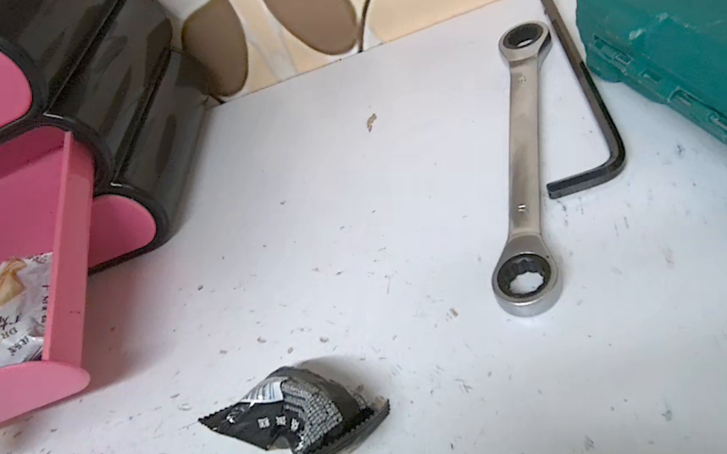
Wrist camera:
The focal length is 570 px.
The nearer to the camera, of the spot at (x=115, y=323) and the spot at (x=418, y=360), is the spot at (x=418, y=360).
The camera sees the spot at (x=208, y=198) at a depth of 471 mm.
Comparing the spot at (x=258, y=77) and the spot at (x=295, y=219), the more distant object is the spot at (x=258, y=77).
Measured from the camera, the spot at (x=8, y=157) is 420 mm away.
